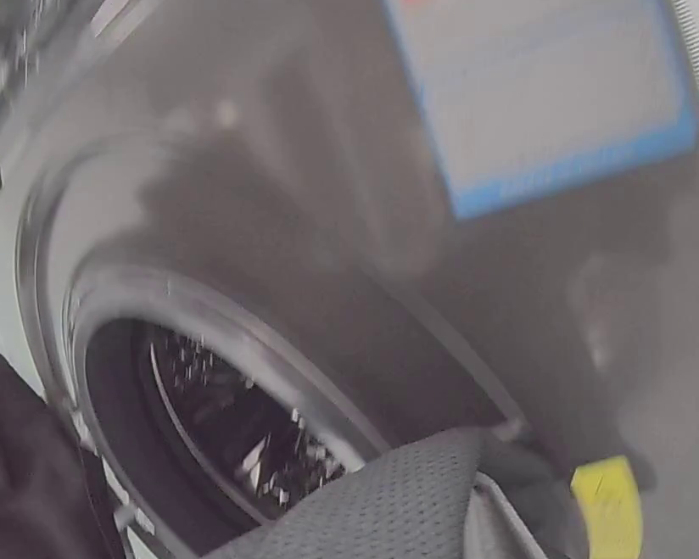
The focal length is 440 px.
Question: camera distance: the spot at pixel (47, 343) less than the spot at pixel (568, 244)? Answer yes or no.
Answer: no

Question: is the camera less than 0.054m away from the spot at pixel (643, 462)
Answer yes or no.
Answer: no

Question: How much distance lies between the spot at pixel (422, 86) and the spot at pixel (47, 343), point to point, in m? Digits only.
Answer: 0.380

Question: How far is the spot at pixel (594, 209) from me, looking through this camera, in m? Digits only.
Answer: 0.099

